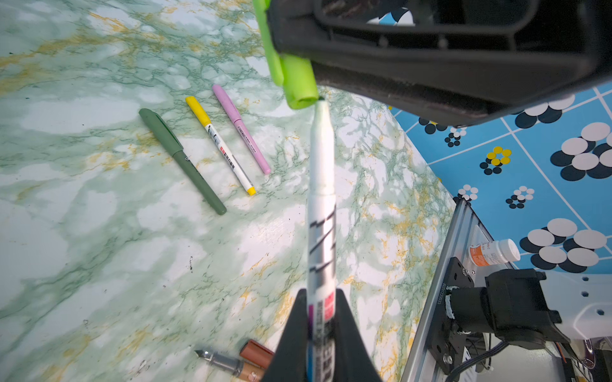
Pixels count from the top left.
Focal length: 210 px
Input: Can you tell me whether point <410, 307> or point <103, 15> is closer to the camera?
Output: point <103, 15>
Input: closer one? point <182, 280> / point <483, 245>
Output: point <182, 280>
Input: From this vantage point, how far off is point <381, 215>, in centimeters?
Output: 39.3
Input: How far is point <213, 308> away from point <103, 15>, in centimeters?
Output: 34.7
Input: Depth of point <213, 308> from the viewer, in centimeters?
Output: 20.7
